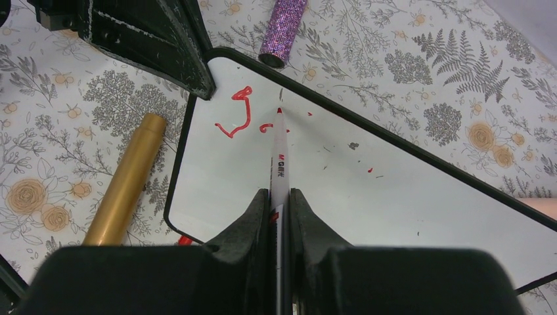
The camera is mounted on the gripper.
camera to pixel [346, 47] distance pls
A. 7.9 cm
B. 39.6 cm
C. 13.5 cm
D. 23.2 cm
B. 39.6 cm
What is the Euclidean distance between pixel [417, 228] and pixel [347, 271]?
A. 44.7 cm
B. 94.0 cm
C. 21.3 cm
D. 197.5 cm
C. 21.3 cm
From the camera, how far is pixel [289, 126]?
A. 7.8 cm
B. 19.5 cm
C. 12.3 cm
B. 19.5 cm
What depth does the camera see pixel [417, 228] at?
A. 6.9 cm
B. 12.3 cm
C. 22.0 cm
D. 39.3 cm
C. 22.0 cm
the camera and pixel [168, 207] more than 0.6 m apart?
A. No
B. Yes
A. No
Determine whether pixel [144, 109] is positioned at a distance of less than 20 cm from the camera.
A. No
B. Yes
A. No
